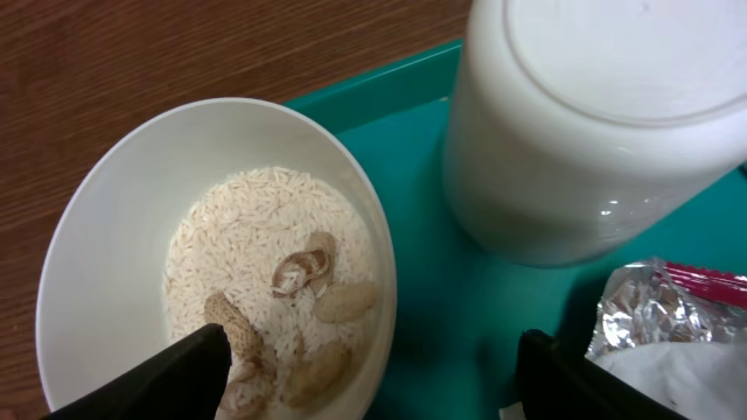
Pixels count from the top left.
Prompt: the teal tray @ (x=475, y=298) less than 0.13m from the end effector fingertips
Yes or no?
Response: Yes.

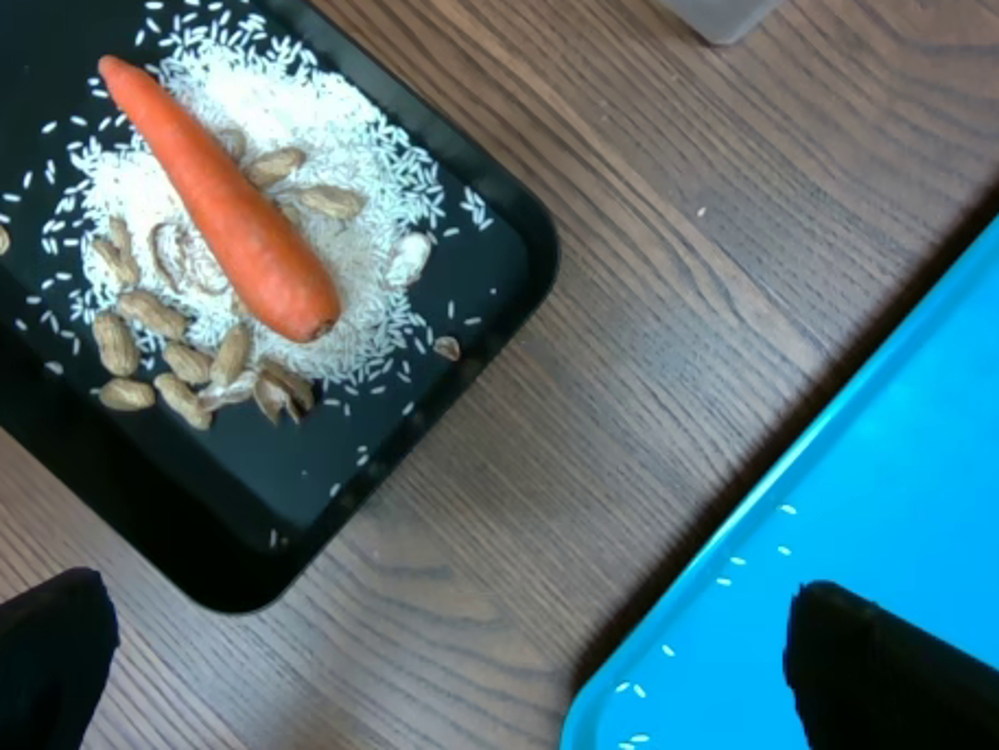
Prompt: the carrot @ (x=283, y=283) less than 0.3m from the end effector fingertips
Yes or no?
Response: Yes.

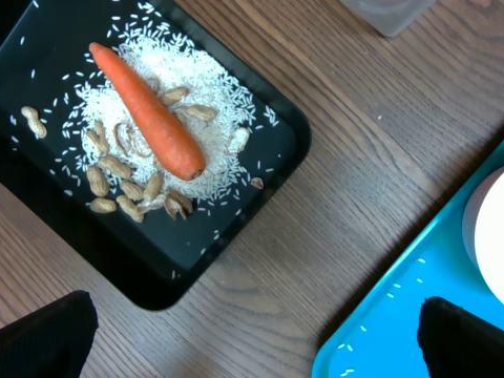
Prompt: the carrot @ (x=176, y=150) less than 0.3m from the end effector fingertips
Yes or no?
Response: Yes.

